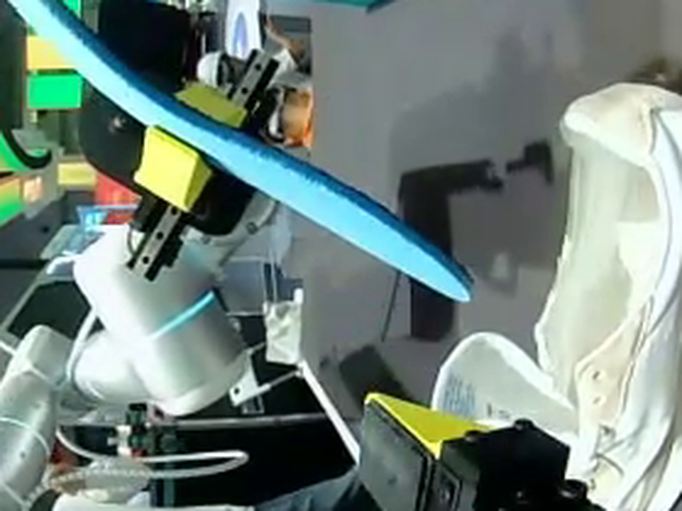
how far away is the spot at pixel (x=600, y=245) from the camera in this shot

around 0.239 m

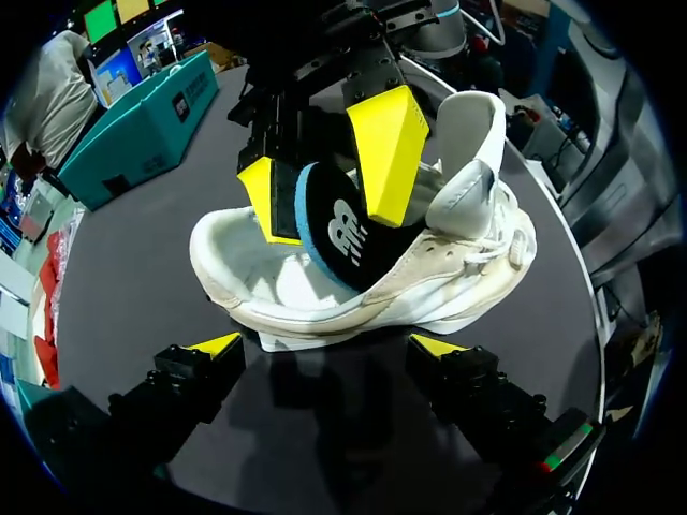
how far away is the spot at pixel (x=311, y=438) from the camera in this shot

around 0.143 m

